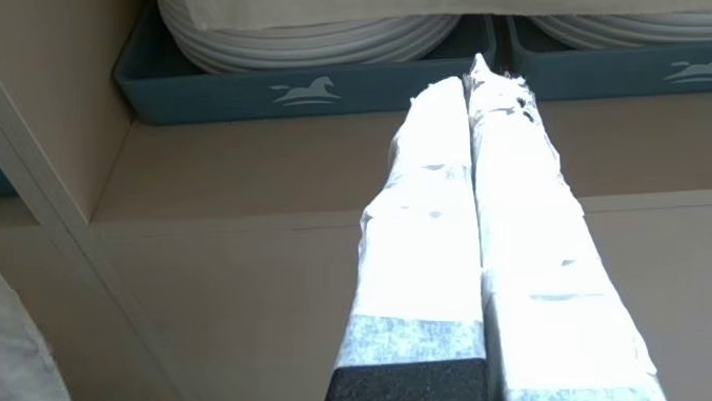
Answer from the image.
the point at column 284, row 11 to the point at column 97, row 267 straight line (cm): 20.5
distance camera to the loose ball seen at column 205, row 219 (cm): not in this picture
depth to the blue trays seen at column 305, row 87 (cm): 45.0
